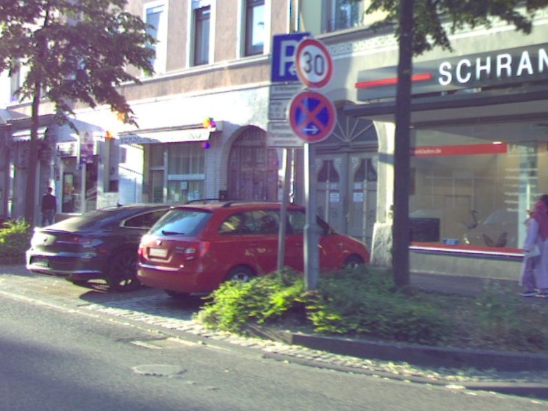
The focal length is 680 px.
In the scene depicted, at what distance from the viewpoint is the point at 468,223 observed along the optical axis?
13764 mm

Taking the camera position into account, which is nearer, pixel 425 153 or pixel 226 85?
pixel 425 153

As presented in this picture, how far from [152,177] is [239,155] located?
4.52m

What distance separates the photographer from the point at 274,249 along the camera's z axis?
33.8ft

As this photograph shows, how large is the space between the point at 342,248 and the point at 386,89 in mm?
3684

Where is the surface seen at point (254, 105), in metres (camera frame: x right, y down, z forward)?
(-0.49, -2.62, 18.40)

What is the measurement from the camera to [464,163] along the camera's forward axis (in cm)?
1538

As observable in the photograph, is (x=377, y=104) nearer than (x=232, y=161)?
Yes

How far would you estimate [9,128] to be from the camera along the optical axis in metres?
29.9

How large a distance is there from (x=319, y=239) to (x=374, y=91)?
12.5 ft

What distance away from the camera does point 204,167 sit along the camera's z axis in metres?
20.3

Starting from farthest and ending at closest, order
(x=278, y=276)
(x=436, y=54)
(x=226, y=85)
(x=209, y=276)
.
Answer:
(x=226, y=85) > (x=436, y=54) > (x=278, y=276) > (x=209, y=276)

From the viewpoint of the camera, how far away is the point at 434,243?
15.5 m

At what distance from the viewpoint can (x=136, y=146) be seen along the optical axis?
2273 centimetres

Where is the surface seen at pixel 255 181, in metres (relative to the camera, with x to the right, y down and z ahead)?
(-0.46, -0.64, 18.82)

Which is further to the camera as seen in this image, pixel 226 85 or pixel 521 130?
pixel 226 85

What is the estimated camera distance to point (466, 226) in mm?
16385

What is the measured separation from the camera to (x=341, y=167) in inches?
643

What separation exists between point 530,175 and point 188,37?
38.9ft

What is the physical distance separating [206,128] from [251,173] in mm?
1772

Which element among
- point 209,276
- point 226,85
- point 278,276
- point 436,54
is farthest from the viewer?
point 226,85

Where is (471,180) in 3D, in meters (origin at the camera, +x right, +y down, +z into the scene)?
(4.78, -0.59, 16.10)

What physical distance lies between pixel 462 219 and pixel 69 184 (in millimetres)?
16177
